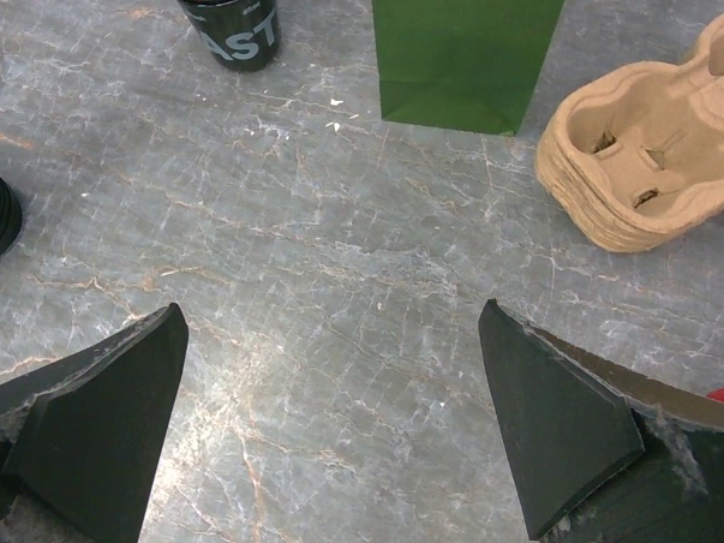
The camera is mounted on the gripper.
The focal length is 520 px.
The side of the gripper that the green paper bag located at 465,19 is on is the right.
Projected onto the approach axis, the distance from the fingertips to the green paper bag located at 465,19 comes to 9.0 in.
